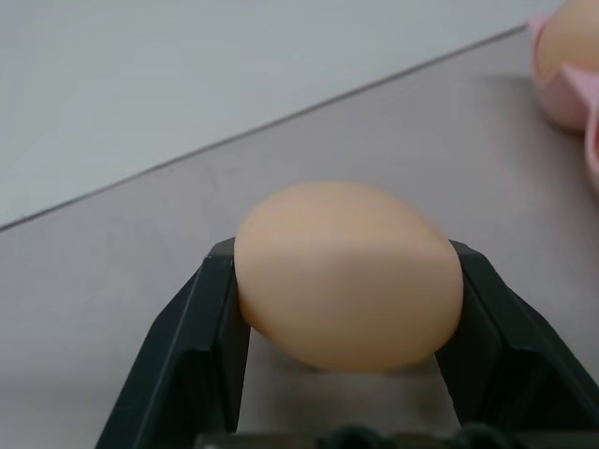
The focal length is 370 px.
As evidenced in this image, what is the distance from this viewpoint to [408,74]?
6.53 inches

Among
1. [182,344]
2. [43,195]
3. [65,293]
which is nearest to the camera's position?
[182,344]

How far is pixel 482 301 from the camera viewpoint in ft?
0.215

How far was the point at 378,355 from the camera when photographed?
0.067 m

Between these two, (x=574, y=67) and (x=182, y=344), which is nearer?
(x=182, y=344)

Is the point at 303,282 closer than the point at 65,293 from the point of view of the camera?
Yes

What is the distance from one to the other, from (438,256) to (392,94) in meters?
0.109

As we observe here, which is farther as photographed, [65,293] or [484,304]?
[65,293]

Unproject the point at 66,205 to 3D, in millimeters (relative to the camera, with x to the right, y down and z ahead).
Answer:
(-81, -7, 126)

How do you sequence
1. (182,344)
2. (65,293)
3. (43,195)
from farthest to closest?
(43,195) → (65,293) → (182,344)

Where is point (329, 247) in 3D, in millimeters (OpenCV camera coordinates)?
(6, 4, 68)

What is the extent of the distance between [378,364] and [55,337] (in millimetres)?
86

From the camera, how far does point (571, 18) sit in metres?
0.116

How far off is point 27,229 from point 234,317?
9.5cm

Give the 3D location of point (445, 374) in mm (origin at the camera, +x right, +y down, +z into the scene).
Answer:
(30, 30, 74)

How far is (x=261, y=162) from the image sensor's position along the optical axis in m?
0.135

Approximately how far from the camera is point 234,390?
6.7cm

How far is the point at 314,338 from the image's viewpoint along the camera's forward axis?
6.7 centimetres

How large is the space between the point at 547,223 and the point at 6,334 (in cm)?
16.2

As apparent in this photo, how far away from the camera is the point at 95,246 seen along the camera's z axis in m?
0.116

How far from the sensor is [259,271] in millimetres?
70

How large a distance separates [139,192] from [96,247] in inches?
0.96

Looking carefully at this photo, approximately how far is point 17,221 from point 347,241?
0.387ft
